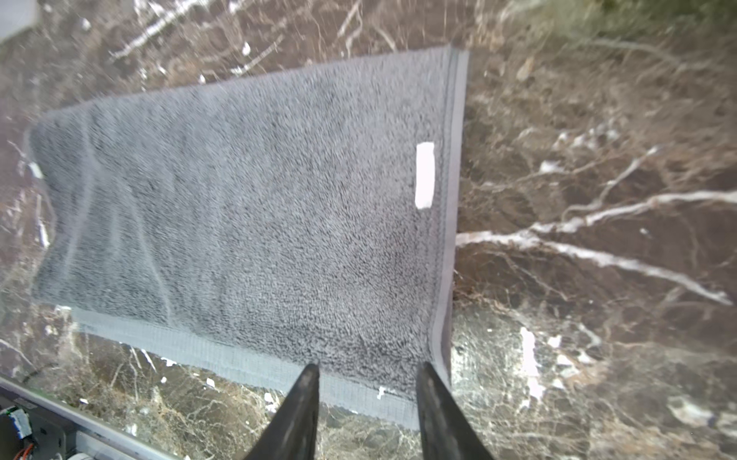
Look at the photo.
| tip-to-white label near column 426, row 149 offset | Right by 40mm, up by 57mm, forward by 104mm. |
| L/R offset from the gripper to the grey towel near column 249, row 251 | Left by 81mm. |
